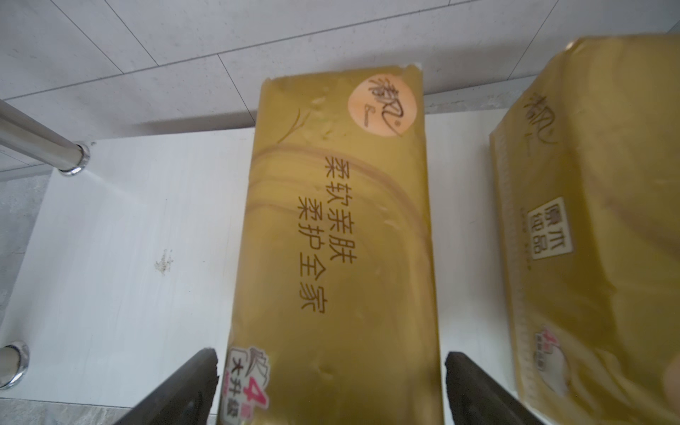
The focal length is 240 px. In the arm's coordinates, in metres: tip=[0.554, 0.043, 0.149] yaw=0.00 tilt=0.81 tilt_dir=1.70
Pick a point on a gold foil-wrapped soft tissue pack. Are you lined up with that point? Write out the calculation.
Gold foil-wrapped soft tissue pack: at (586, 137)
Going straight down, the gripper lands at: (343, 342)
Offset right in the image ≈ 0.106 m
Offset up in the image ≈ 0.081 m
Image right, in the arm's axes = (cos(yaw), sin(yaw)) = (cos(0.00), sin(0.00)) = (1.000, 0.000)
Image up, in the arm's axes = (-sin(yaw), cos(yaw)) = (0.000, 1.000)
Move = offset right × image right + offset up × image up = 0.106 × (1.000, 0.000) + 0.081 × (0.000, 1.000) = (0.106, 0.081) m
New position = tip + move = (0.554, 0.043) + (0.106, 0.081) = (0.660, 0.124) m
Length of the move = √(0.106² + 0.081²) = 0.133 m
Lined up (within 0.02 m)? 0.133 ≥ 0.02, so no
